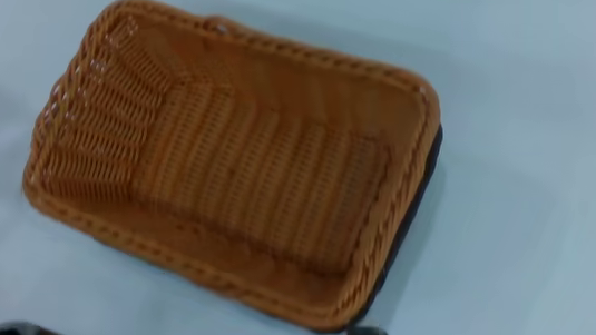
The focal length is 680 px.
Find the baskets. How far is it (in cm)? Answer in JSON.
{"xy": [241, 163], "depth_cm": 60.7}
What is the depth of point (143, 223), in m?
0.56
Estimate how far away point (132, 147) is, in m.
0.62
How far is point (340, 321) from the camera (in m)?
0.45
